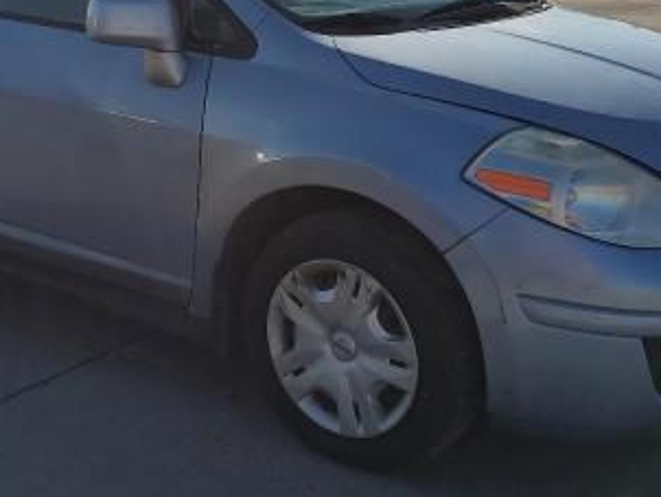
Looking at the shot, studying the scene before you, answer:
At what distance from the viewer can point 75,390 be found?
3.57m

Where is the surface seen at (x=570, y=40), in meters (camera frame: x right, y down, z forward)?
(0.70, -0.61, 3.39)

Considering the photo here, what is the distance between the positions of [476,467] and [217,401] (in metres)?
0.82

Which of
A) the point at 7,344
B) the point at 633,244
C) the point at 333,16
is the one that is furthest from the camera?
the point at 7,344

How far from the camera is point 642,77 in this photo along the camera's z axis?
10.2 ft

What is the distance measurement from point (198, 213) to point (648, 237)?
3.93 feet

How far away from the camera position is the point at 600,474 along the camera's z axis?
3215 mm

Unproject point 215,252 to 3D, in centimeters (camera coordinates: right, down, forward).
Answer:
(-32, 1, 321)

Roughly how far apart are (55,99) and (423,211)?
1.27m

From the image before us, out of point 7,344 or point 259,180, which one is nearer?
point 259,180

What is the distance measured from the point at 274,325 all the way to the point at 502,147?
83 centimetres

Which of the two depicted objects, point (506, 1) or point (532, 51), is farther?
point (506, 1)

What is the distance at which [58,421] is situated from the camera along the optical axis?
3375 millimetres

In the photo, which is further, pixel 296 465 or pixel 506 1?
pixel 506 1

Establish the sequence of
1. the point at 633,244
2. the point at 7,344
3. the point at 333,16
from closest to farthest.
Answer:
the point at 633,244
the point at 333,16
the point at 7,344

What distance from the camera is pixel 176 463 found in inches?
125

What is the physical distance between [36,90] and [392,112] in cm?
122

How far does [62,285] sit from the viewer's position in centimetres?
359

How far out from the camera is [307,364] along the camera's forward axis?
10.4 ft

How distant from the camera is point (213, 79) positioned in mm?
3129

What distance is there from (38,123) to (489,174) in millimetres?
1473

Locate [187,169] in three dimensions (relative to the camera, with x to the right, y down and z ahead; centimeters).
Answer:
(-40, -22, 318)

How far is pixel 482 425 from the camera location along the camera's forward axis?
3.06 metres
